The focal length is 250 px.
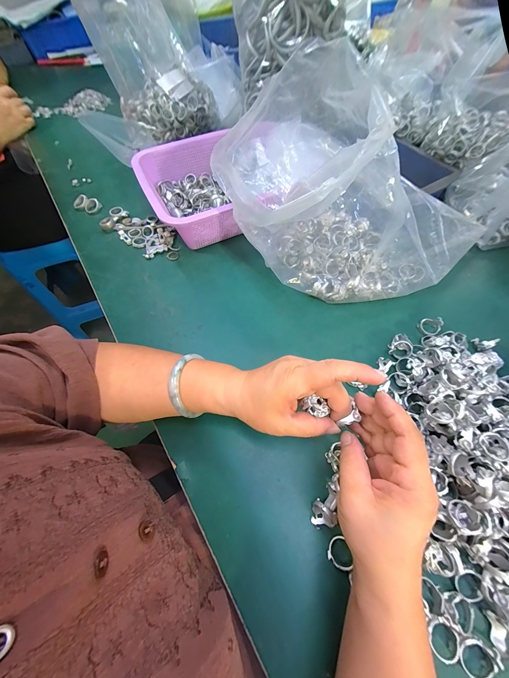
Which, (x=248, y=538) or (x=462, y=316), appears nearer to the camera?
(x=248, y=538)

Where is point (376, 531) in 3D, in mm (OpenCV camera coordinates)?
(84, 132, 169)

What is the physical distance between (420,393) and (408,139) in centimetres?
48.6

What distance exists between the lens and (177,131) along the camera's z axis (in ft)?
1.76

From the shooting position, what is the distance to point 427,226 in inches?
14.30

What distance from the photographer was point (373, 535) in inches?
6.66

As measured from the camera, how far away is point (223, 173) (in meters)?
0.31

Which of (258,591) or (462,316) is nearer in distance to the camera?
(258,591)

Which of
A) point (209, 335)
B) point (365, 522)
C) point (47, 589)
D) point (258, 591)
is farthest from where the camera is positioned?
point (209, 335)

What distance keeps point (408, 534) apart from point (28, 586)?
0.728 feet

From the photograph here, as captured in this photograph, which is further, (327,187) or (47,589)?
(327,187)

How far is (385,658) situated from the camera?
15.4cm

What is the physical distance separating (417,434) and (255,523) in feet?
0.59

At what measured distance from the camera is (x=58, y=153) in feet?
1.93

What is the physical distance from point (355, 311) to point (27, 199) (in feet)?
3.08

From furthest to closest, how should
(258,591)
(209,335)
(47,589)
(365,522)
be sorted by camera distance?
(209,335) > (258,591) > (365,522) > (47,589)

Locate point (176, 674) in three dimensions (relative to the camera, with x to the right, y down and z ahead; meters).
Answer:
(-0.044, 0.189, 0.139)

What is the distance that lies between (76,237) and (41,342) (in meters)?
0.30

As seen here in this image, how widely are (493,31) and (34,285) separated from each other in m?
1.30

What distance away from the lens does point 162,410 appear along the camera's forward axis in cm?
26.5

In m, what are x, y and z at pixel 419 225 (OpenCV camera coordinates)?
(0.246, -0.170, 0.367)

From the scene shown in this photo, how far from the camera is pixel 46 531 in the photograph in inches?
5.62

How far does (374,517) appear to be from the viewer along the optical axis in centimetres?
17.2
